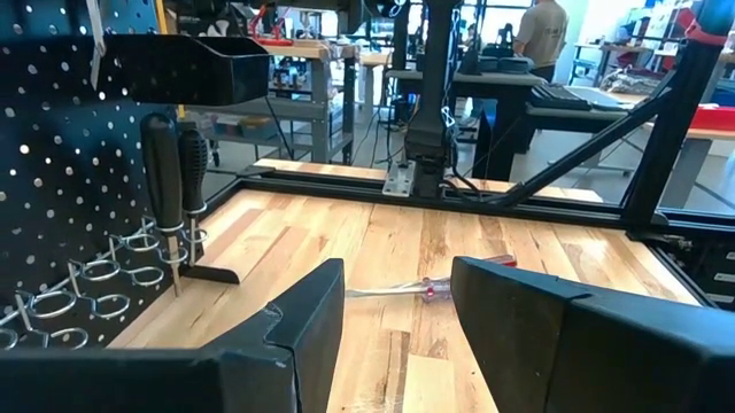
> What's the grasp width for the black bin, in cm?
5.3 cm.
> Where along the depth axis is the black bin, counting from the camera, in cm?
29.3 cm.
